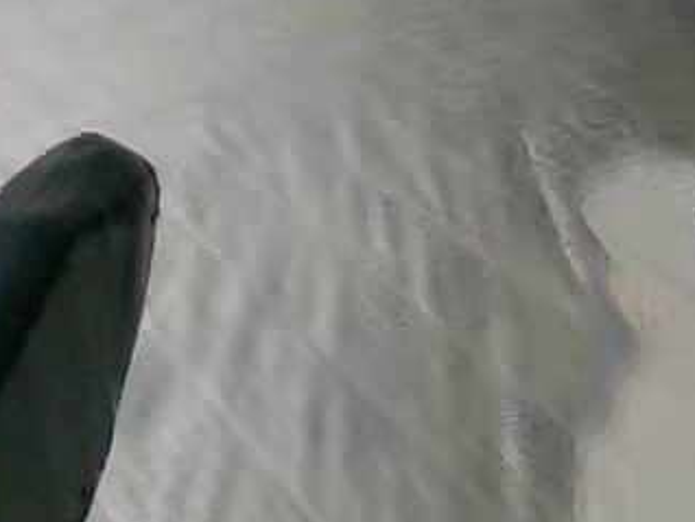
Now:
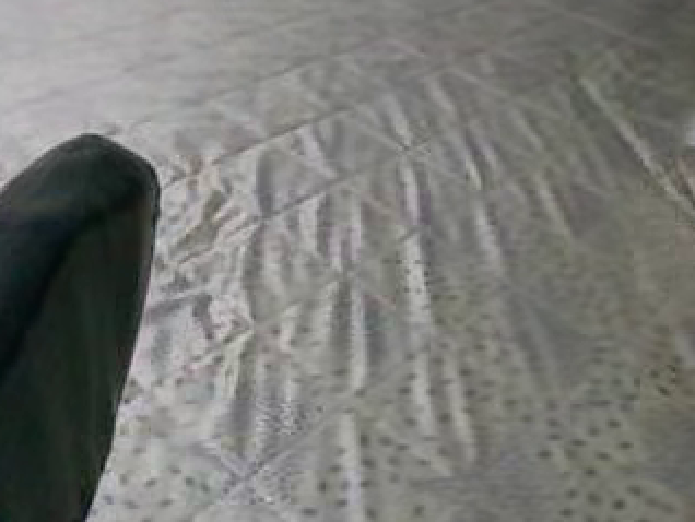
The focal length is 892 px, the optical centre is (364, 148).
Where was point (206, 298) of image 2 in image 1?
hidden
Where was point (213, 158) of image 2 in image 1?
hidden
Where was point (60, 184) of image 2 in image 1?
on the gripper
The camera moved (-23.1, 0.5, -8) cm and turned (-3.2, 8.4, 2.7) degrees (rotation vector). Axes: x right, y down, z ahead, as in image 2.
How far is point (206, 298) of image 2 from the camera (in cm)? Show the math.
Same point in image 1: hidden, so can't triangulate
Estimated depth ≈ 66.6 cm
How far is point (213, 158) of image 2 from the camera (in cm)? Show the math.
Same point in image 1: hidden, so can't triangulate
Estimated depth ≈ 81.4 cm
